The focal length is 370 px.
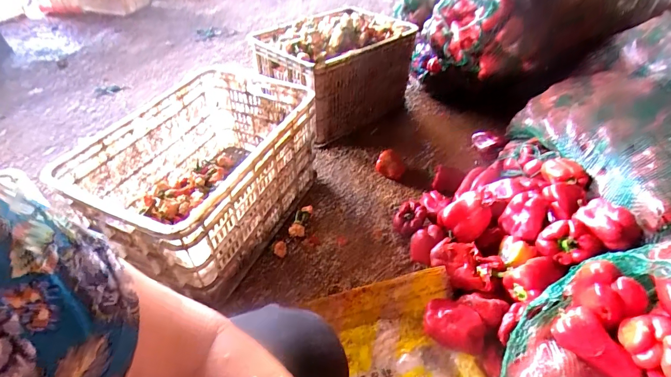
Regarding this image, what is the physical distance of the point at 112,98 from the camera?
4.972 ft

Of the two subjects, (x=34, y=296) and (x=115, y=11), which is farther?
(x=115, y=11)

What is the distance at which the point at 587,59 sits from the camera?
124.7cm

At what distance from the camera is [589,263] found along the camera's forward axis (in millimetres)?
619

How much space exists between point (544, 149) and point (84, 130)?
1.505m

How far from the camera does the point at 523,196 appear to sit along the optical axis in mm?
819

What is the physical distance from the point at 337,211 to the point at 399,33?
0.582 m

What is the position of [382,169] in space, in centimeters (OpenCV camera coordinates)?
(14.3, -5.8, 114.0)

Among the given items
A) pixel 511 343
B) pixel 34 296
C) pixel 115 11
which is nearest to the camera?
pixel 34 296

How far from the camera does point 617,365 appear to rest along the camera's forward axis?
558 mm

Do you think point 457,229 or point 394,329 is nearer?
point 394,329

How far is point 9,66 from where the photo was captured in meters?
1.783

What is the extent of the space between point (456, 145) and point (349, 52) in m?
0.461

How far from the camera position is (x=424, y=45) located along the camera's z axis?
1356 millimetres

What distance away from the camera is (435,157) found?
48.54 inches

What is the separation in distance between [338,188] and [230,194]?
451 millimetres

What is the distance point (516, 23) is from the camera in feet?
3.645

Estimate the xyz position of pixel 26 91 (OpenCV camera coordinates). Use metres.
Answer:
(-1.275, -0.400, 1.543)

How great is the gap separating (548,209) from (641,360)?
333mm

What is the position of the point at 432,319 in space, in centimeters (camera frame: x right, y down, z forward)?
(18.9, 25.5, 72.9)

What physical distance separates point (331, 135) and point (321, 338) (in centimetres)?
104.6

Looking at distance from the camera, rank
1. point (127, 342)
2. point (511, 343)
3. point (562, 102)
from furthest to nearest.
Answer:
1. point (562, 102)
2. point (511, 343)
3. point (127, 342)

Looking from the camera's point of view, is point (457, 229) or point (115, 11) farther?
point (115, 11)
